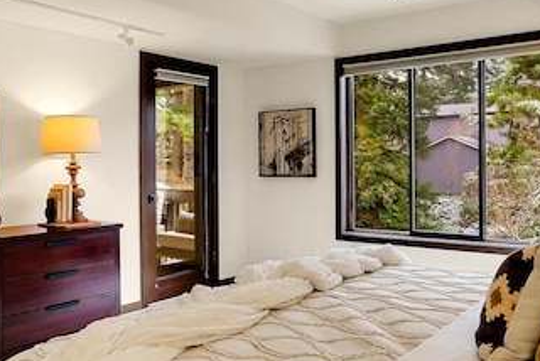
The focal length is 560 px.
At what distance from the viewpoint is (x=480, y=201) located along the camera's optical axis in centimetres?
452

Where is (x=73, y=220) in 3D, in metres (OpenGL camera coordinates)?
(-1.39, -0.27, -4.04)

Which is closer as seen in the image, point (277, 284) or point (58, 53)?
point (277, 284)

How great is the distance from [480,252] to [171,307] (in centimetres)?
309

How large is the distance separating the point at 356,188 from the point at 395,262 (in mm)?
2227

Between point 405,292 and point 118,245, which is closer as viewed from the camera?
point 405,292

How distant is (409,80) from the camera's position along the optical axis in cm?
487

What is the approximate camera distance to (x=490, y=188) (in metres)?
4.48

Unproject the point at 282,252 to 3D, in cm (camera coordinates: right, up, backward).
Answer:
(13, -71, -562)

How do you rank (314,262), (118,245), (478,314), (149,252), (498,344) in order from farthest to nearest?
(149,252) → (118,245) → (314,262) → (478,314) → (498,344)

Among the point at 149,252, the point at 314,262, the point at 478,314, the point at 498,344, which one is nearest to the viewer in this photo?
the point at 498,344

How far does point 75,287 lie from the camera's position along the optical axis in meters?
3.82

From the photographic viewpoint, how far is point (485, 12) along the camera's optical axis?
432cm

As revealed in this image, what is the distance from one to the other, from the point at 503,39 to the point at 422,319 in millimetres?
2989

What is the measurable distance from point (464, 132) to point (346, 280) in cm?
241

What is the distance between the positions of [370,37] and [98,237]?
2.88m

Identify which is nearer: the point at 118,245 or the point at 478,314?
the point at 478,314

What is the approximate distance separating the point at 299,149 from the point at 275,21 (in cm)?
144

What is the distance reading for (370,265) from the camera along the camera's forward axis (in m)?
2.93

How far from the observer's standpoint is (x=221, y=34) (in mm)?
4269

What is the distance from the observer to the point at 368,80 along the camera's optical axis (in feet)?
16.8

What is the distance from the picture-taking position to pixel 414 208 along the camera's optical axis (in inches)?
193

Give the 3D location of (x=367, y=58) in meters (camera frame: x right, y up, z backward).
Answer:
(0.89, 1.12, -4.99)
